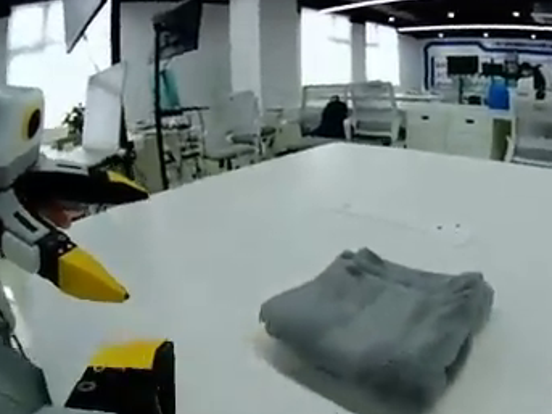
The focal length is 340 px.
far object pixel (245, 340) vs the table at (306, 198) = table at (306, 198)
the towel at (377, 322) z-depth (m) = 0.289
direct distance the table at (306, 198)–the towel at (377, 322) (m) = 0.466
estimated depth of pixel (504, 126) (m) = 2.248
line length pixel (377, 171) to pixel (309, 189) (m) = 0.229
